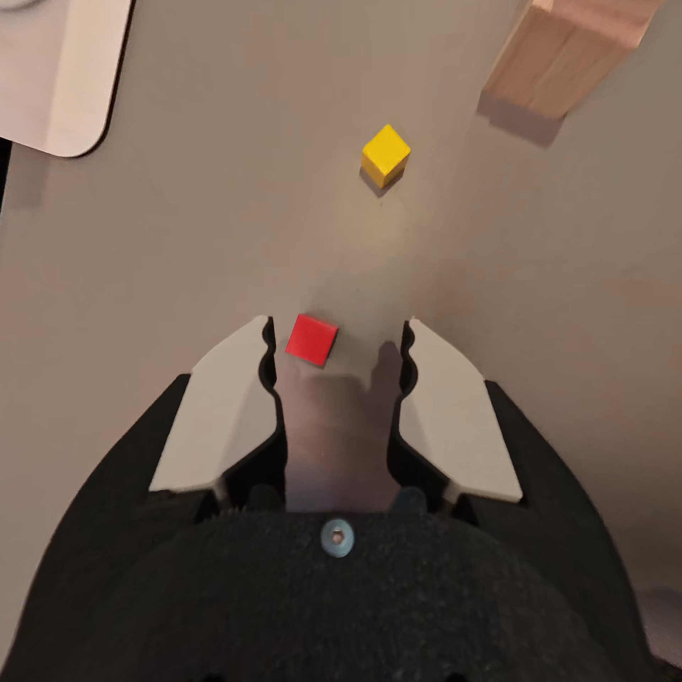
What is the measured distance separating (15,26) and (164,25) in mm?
94

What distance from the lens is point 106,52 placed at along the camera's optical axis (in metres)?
0.179

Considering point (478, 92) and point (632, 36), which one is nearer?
point (632, 36)

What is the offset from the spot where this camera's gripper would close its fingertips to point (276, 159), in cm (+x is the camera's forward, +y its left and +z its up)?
(4.2, 4.1, 10.8)

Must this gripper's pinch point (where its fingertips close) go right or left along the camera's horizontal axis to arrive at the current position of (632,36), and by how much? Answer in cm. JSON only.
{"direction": "right", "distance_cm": 12.7}

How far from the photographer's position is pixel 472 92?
175 mm

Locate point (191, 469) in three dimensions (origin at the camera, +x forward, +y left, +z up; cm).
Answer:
(6.3, 3.3, -2.8)

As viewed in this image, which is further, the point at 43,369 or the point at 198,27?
the point at 43,369

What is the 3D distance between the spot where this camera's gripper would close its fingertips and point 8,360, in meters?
0.255

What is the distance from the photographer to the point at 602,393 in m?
0.193

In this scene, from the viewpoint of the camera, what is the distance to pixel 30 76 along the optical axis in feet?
0.599

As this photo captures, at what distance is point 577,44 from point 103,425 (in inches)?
14.16

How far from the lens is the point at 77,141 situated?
186mm

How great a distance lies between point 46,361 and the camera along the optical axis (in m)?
0.210

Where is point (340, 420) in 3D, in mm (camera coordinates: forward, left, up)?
(205, 1, -57)

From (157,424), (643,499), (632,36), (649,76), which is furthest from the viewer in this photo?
(643,499)

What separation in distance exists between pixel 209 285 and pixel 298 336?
0.079m

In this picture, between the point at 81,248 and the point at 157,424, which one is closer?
the point at 157,424

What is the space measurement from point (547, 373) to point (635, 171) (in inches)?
5.29

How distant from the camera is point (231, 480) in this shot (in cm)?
6.3

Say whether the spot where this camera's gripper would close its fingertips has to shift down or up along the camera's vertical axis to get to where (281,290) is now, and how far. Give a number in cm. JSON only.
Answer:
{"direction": "up", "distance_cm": 2.5}

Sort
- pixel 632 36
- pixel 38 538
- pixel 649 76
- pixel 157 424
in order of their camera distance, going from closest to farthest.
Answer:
pixel 157 424 < pixel 632 36 < pixel 649 76 < pixel 38 538

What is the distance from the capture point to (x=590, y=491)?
0.660 feet

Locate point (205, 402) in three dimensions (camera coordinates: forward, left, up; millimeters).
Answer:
(80, 38, -17)

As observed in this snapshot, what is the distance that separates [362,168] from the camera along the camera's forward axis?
0.184 meters

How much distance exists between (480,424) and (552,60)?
189 mm

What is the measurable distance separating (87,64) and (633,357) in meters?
0.399
